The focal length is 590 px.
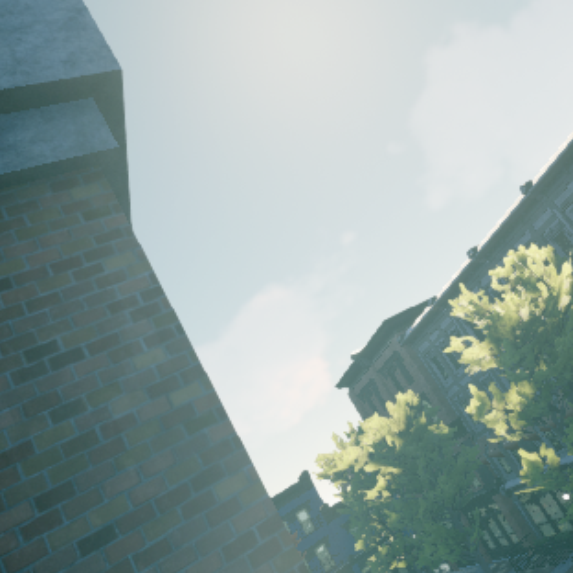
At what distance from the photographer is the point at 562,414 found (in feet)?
57.8

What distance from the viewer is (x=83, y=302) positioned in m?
2.80

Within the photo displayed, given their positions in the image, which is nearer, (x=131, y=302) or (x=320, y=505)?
(x=131, y=302)

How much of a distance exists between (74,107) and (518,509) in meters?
34.0

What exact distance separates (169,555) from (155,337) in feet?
2.93

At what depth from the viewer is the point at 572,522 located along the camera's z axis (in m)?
27.8

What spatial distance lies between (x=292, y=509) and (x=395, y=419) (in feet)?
78.3

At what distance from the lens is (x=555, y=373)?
16.1 metres

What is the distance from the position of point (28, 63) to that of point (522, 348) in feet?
52.4

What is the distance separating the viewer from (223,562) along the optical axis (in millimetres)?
2388

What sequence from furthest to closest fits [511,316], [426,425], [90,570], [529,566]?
[529,566] > [426,425] > [511,316] > [90,570]

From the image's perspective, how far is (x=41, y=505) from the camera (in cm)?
240

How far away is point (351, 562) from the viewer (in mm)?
46401

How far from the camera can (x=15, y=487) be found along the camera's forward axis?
2.42 meters

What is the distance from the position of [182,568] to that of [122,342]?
0.95 meters

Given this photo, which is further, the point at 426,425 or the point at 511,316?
the point at 426,425

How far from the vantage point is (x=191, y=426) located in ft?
8.56

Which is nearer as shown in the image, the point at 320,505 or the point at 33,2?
the point at 33,2

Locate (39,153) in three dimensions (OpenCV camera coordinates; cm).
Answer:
(-114, -65, 300)

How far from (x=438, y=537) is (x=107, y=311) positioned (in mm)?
26989

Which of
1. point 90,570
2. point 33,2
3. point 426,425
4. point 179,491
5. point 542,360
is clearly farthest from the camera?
point 426,425

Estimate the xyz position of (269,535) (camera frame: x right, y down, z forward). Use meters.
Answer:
(-0.04, 0.99, 2.45)

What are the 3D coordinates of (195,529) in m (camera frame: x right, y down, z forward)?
(-0.32, 0.93, 2.43)
